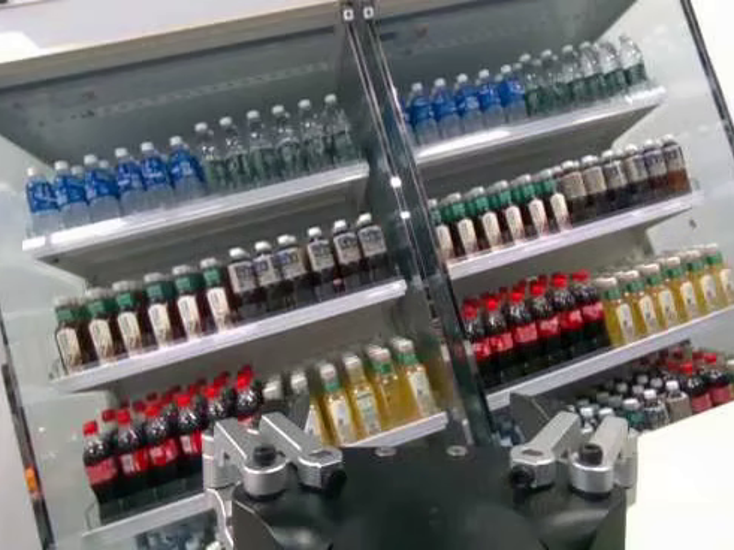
| point 371,431 depth value | 4.1 feet. |
| point 537,157 depth (from camera) | 5.6 feet. |
| camera range to point 346,184 | 4.5 feet. |
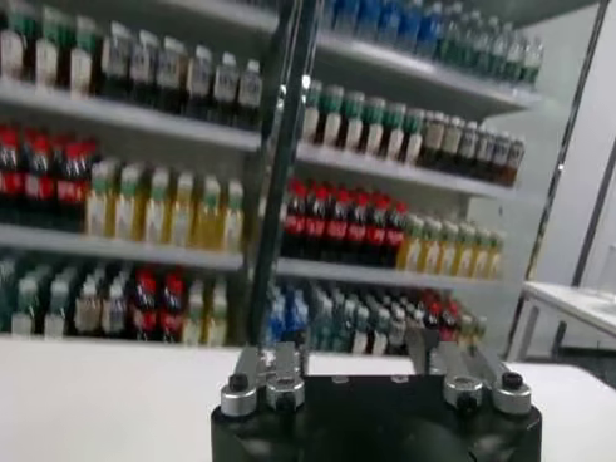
| point 614,378 depth value | 7.3 feet. |
| point 563,411 depth (from camera) | 1.9 feet. |
| camera range to point 370,142 | 4.4 feet. |
